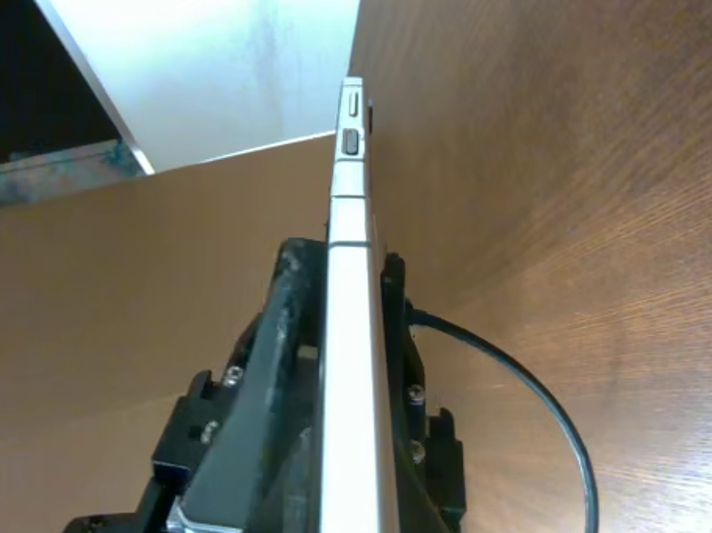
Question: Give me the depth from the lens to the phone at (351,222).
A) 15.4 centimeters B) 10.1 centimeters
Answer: B

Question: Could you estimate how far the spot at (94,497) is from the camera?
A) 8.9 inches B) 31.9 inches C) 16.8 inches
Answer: B

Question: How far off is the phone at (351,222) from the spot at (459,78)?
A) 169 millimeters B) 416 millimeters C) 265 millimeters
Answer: B

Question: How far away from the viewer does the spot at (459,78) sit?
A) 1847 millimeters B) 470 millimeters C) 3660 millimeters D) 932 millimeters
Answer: B

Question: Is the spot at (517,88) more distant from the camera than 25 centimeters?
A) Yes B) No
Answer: A

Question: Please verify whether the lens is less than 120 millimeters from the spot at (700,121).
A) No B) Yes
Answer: A

